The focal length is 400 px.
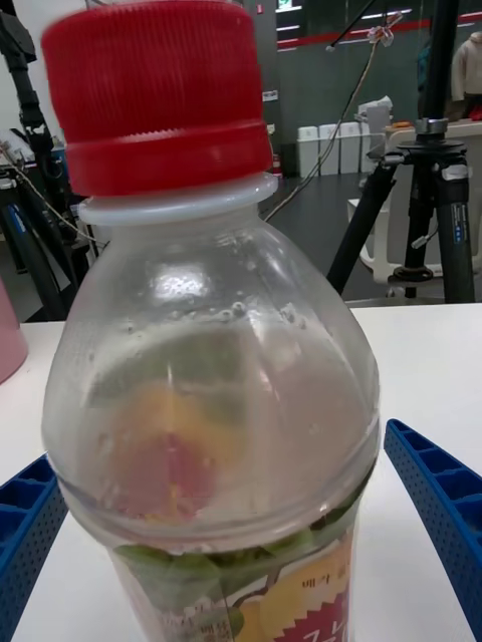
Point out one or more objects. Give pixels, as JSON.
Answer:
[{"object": "bottle", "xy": [215, 402]}]

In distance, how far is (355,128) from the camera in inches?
219.50

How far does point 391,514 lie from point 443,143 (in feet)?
1.829

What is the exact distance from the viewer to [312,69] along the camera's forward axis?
576.1 centimetres

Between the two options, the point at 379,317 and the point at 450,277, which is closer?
the point at 379,317

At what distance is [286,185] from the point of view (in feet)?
18.994

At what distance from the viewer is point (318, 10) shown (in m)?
5.426

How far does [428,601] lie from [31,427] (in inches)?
11.08

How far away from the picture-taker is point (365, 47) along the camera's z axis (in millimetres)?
5495

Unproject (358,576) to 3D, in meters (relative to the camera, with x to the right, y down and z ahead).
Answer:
(0.057, 0.119, 0.183)

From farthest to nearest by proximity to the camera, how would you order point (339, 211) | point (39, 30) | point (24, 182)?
point (339, 211), point (39, 30), point (24, 182)

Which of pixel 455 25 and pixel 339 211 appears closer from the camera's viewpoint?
pixel 455 25

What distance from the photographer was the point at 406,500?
214mm

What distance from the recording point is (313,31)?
18.208ft

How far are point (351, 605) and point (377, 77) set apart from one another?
662.1cm

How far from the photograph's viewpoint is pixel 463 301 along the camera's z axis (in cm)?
55.1

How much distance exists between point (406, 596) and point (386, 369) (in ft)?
0.572

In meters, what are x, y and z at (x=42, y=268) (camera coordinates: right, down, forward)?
(-0.423, -0.121, 0.851)
